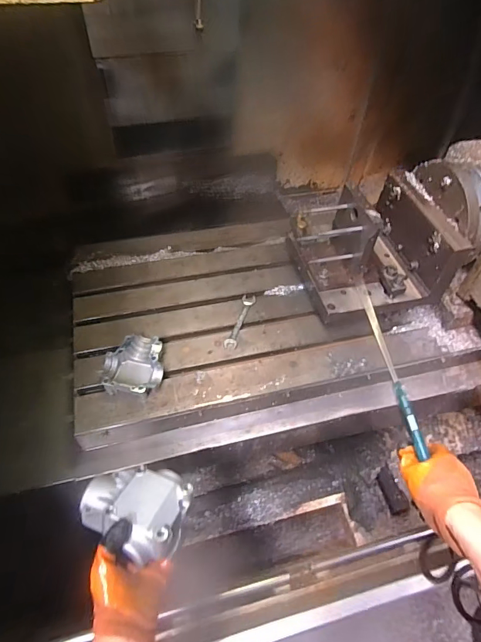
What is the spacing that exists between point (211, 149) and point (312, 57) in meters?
0.575

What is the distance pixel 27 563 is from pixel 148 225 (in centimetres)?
141.8

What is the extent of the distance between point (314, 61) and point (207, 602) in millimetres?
1961

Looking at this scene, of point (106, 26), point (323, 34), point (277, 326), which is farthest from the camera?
point (323, 34)

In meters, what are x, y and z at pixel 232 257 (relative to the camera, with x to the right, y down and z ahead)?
(-0.024, -0.188, 1.221)

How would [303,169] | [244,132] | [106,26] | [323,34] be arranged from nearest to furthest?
1. [106,26]
2. [323,34]
3. [244,132]
4. [303,169]

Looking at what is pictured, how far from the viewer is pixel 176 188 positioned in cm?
210.6

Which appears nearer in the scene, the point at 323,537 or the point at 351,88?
the point at 323,537

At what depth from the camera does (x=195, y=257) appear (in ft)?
3.998

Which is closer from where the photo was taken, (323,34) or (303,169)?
(323,34)

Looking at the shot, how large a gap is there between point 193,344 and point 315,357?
0.301 metres

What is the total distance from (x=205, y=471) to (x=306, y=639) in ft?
1.923

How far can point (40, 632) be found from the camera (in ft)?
3.549

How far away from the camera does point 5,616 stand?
1015 millimetres

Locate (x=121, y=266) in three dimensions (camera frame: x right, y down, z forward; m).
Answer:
(-0.346, -0.159, 1.186)

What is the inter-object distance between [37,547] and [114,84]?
1529 mm

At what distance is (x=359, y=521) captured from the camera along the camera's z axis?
1.277m

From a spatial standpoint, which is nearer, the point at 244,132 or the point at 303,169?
the point at 244,132

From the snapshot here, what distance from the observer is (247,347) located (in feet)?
3.340

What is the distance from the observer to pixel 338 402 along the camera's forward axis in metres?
1.037

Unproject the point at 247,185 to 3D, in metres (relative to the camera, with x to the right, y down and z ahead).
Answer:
(0.038, -0.706, 2.136)

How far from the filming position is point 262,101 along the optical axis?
183.2 cm

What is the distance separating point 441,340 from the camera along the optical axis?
1063 millimetres
